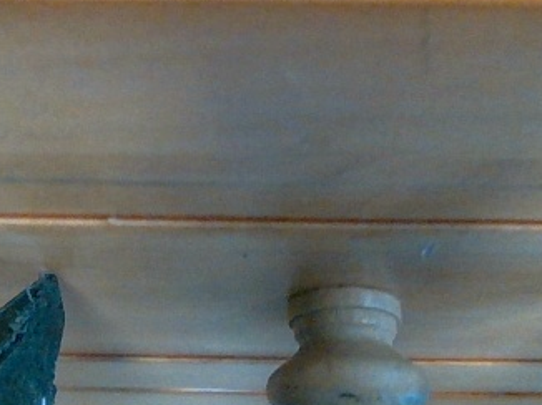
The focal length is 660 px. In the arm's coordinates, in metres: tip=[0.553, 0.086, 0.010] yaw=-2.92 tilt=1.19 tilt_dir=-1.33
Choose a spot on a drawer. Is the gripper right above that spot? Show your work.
Drawer: at (150, 117)
Where the gripper would land: (319, 290)
Gap right in the picture ≈ -0.017 m
Gap up in the picture ≈ -0.004 m
Picture right, in the arm's axes = (cos(yaw), sin(yaw)) = (cos(-2.92), sin(-2.92)) = (-0.976, -0.220)
Picture up, in the arm's axes = (-sin(yaw), cos(yaw)) = (0.220, -0.976)
Move = gap right × picture right + gap up × picture up = -0.017 × (-0.976, -0.220) + (-0.004) × (0.220, -0.976) = (0.016, 0.008) m
Goal = tip + move = (0.553, 0.086) + (0.016, 0.008) = (0.569, 0.094) m
Distance to move = √(0.016² + 0.008²) = 0.018 m
Lined up (within 0.02 m)? 0.018 < 0.02, so yes
